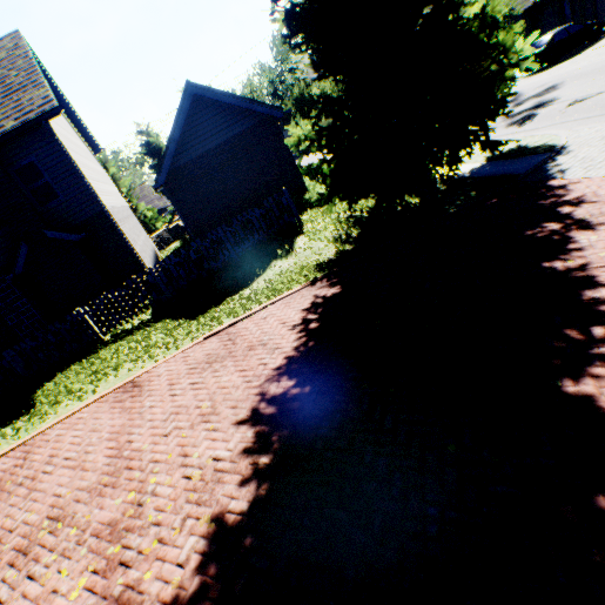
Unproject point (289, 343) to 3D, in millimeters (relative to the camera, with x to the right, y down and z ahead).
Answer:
(-282, 814, 7263)

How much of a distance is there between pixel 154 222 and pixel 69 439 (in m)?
34.1

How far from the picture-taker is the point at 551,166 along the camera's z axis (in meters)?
11.4

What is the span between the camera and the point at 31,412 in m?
9.16

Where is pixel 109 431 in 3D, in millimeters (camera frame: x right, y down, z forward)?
(-3698, 2477, 6796)

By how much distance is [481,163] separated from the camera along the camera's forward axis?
14.3 m

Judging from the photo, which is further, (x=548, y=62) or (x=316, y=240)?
(x=548, y=62)

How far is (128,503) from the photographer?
190 inches

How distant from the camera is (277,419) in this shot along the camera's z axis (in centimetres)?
528

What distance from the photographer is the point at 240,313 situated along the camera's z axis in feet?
32.6

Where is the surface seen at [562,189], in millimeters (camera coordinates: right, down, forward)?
(6185, -2679, 9726)

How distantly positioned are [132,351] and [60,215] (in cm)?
701

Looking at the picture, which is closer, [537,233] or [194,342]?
[537,233]

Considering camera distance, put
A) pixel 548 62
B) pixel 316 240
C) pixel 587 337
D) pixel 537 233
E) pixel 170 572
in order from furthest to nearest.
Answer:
1. pixel 548 62
2. pixel 316 240
3. pixel 537 233
4. pixel 587 337
5. pixel 170 572

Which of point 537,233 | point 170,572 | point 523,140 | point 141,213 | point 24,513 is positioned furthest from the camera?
point 141,213

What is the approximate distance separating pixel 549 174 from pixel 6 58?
1993 centimetres

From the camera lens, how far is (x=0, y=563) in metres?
4.74

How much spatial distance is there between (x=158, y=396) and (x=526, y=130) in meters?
16.6

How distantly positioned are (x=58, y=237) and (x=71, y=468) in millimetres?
9796

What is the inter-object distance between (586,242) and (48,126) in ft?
51.6

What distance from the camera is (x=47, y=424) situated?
321 inches

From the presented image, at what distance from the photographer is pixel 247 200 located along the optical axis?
51.6ft

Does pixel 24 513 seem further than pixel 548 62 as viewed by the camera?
No
